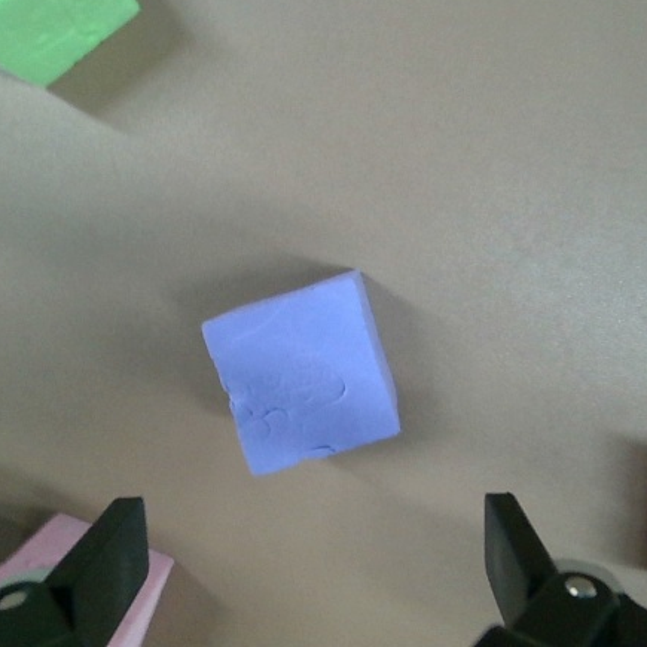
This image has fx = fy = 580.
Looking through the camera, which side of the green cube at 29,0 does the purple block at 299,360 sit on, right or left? right
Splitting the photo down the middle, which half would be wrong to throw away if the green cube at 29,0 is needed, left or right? left
